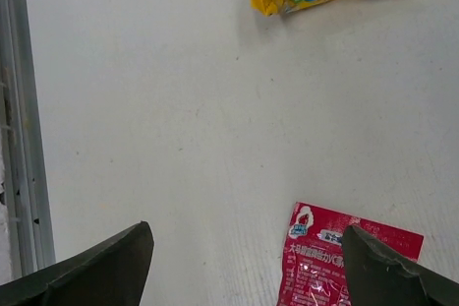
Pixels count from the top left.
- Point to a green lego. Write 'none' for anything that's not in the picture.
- none
